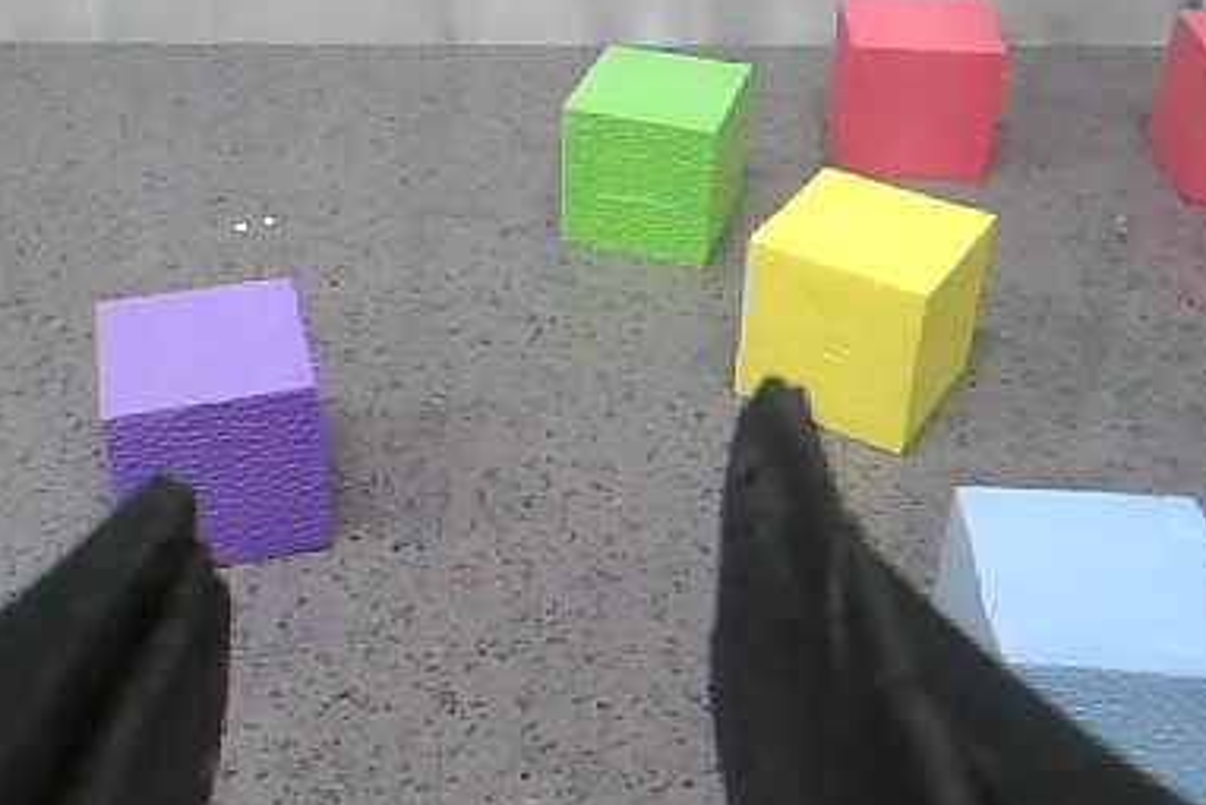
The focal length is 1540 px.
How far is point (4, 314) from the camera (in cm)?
57.7
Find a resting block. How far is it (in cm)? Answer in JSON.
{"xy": [1103, 598], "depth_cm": 36.6}
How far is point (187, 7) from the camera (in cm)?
77.8
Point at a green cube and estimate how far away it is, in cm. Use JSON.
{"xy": [661, 124], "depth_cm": 57.6}
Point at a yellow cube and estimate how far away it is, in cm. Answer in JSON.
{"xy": [863, 269], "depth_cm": 48.3}
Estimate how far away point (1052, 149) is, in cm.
68.1
